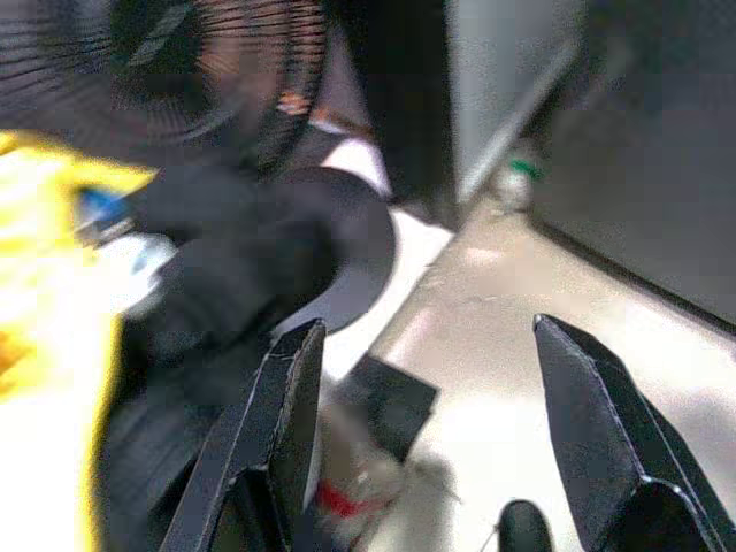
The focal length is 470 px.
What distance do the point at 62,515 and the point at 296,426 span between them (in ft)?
0.453

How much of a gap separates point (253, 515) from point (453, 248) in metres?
0.810

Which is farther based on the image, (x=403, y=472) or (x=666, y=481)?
(x=403, y=472)

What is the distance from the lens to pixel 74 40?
1.250ft

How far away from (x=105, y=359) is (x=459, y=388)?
61.2cm

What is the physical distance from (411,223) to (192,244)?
68.6cm

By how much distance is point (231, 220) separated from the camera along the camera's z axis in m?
0.225

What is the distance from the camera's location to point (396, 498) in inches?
27.06

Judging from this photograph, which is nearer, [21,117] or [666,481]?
[666,481]

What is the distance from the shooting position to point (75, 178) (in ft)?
0.872

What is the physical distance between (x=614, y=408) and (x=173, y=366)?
15.9 cm

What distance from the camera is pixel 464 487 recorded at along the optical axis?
68.2cm

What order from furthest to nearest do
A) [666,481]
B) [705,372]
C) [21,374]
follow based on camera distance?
[705,372] > [21,374] > [666,481]

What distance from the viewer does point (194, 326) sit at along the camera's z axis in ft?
0.651

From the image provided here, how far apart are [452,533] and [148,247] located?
626mm

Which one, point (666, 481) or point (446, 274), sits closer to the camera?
point (666, 481)

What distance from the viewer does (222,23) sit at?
45.7cm

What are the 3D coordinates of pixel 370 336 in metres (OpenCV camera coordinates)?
(-0.001, 0.108, 0.792)

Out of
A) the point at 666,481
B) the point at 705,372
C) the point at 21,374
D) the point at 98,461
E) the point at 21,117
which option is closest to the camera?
the point at 666,481

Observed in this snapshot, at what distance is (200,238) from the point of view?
0.217 m

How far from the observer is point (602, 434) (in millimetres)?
78

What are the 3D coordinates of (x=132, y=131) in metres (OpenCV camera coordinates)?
(-0.225, -0.132, 0.439)

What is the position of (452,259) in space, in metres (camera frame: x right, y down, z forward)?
(0.146, -0.023, 0.848)
